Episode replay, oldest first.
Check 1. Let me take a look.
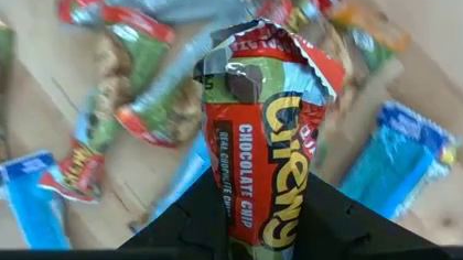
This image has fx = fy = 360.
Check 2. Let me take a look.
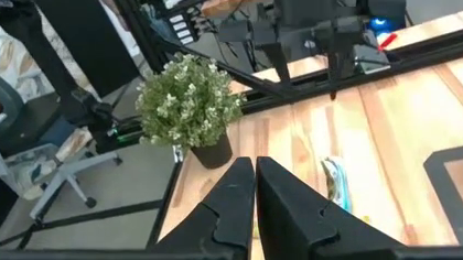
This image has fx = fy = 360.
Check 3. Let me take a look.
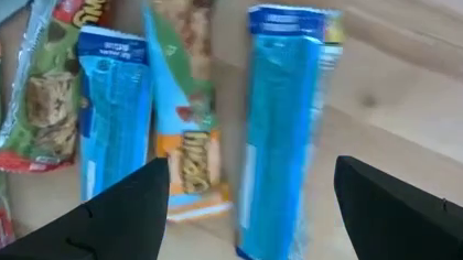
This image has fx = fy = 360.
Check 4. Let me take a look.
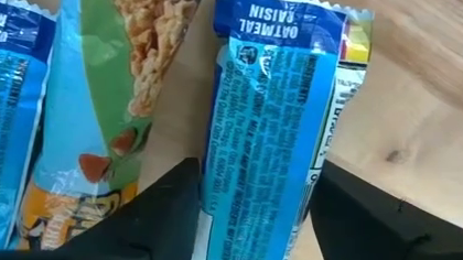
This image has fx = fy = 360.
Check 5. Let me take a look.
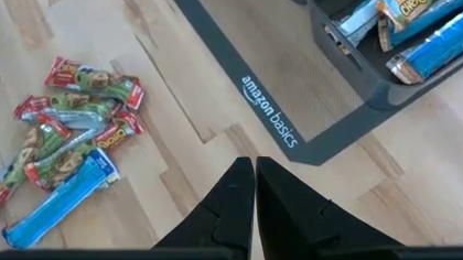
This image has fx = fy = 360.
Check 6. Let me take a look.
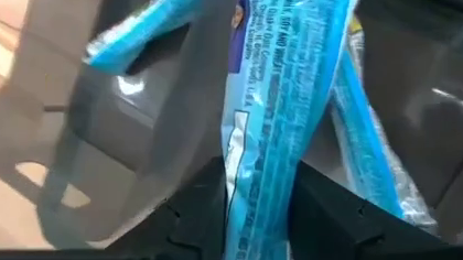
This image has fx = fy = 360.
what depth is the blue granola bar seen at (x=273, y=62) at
0.081 m
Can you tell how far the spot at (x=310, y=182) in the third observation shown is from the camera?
0.181 m
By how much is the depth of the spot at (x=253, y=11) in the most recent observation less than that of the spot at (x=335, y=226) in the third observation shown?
0.109 m
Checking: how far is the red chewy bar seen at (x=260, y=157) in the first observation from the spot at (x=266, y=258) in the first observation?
0.025 m
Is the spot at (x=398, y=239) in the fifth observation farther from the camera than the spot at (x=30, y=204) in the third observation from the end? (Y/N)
Y
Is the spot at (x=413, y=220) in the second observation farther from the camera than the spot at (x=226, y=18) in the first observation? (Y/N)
Y
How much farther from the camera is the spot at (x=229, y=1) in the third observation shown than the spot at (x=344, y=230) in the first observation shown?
0.087 m
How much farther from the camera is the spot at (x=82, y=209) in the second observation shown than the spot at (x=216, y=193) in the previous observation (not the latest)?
2.211 m
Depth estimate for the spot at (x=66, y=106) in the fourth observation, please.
0.076 m
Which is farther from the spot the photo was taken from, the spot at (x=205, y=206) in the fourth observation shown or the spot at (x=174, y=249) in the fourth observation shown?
the spot at (x=205, y=206) in the fourth observation shown
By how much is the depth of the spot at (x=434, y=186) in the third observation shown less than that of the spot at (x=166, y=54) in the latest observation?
0.084 m
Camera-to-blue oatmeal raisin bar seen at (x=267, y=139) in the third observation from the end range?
0.086 m
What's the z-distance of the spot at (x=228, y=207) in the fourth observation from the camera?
0.094 m
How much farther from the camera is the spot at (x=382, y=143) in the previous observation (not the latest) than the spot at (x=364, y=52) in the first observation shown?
0.182 m
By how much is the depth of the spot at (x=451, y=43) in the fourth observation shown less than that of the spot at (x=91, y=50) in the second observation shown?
3.238 m
